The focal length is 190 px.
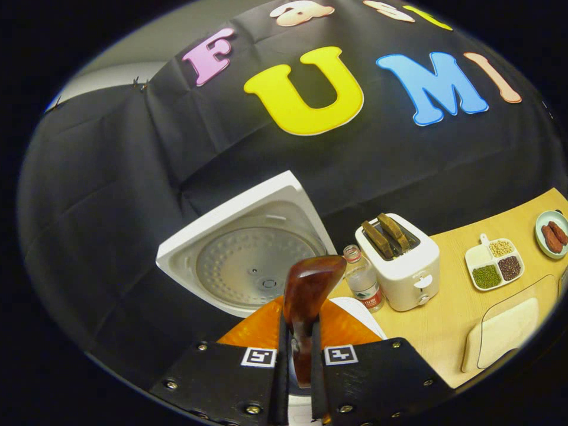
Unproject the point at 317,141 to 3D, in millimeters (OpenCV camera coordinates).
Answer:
(95, -239, 519)

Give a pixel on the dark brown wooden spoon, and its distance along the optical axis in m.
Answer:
(308, 295), 0.085 m

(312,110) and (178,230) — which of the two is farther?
(178,230)

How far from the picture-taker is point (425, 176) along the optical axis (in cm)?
45.7

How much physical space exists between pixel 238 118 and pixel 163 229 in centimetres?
56.7

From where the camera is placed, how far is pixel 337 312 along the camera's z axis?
107 mm

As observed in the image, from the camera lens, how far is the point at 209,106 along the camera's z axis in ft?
1.76

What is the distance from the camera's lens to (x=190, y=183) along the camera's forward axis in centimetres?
63.6

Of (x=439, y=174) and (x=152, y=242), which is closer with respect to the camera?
(x=439, y=174)

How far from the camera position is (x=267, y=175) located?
60.0 cm

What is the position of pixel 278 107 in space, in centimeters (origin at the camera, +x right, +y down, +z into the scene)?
(-2.3, -35.9, 49.0)

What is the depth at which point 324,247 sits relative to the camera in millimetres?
233

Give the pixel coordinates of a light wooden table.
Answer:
(449, 319)

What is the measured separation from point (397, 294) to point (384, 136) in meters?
0.47

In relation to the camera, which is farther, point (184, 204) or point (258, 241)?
point (184, 204)

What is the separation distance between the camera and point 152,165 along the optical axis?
615 mm

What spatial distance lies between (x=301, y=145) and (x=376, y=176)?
24.9 cm

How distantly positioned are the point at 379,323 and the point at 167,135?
96.7 centimetres

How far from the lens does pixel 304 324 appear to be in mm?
94
